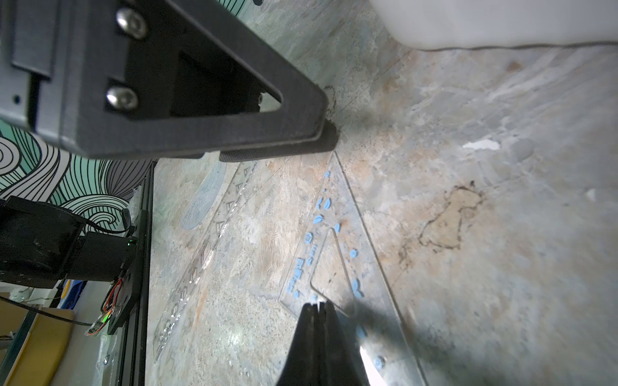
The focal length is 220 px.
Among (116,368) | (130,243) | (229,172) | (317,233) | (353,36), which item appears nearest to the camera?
(317,233)

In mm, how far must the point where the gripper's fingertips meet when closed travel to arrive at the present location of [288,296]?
25

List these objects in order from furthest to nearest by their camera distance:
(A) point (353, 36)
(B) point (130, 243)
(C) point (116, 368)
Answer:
(B) point (130, 243) > (C) point (116, 368) > (A) point (353, 36)

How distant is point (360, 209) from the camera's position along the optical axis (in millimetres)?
104

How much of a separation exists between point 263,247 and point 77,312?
683 mm

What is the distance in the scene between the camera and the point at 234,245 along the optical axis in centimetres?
17.0

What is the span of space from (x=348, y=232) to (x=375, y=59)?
0.10 meters

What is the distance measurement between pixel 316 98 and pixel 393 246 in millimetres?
62

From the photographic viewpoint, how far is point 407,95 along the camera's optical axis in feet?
0.35

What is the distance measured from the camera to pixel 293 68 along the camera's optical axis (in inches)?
3.03

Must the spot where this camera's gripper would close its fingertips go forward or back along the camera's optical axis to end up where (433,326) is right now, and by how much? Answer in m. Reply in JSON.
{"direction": "back", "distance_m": 0.023}

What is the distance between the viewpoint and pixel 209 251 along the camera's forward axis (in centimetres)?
19.5

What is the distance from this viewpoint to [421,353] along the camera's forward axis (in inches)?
2.81

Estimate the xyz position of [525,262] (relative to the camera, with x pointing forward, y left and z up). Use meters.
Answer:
(0.063, -0.062, -0.020)

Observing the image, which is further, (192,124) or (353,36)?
(353,36)

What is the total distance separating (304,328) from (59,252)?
0.40 meters

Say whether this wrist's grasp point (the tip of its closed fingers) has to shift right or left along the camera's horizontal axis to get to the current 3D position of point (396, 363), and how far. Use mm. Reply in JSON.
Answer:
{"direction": "right", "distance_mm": 28}

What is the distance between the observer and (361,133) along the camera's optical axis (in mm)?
119

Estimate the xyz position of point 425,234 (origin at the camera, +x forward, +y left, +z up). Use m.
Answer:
(0.082, -0.042, -0.016)

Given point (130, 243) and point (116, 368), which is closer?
point (116, 368)

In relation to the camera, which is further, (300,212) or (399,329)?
(300,212)

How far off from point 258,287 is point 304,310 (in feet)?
0.19

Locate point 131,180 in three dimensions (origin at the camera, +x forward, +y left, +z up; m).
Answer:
(0.581, 0.492, 0.025)

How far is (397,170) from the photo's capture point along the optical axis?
0.10m

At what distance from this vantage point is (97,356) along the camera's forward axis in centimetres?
30.8

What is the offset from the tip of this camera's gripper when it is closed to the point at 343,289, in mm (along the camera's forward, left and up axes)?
(1, -12, 10)
